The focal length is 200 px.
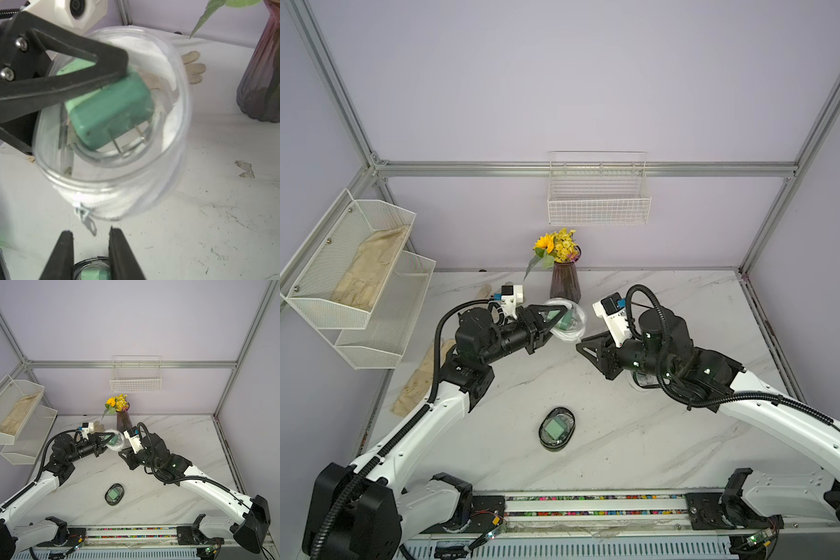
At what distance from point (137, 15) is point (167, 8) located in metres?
0.133

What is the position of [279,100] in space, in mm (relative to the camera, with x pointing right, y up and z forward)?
(223, 64, 403)

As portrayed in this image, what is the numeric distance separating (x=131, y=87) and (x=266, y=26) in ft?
1.069

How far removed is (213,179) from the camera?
15.70 inches

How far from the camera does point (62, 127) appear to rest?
0.101 m

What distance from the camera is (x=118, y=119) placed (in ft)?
0.325

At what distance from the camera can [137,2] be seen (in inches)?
27.02

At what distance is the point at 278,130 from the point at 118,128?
40.8cm

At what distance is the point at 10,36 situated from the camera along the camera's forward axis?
98 millimetres

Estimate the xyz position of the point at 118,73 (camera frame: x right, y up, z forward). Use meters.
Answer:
(-0.011, 0.030, 0.095)

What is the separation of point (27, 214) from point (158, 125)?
436 mm

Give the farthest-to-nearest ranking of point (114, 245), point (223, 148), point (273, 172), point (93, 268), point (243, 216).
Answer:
point (223, 148), point (273, 172), point (243, 216), point (93, 268), point (114, 245)

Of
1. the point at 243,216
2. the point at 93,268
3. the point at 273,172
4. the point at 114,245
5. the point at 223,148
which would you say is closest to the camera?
the point at 114,245

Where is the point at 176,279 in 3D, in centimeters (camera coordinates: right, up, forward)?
(4.7, -19.0, 33.0)

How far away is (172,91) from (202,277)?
30.9cm

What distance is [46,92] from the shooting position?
3.53 inches

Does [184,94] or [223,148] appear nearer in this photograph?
[184,94]

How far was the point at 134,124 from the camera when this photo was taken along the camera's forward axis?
107 millimetres

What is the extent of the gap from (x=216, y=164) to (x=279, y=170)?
8.5cm

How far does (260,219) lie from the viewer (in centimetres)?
36.0

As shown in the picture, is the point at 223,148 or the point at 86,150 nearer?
the point at 86,150

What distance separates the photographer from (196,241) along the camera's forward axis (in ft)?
1.158
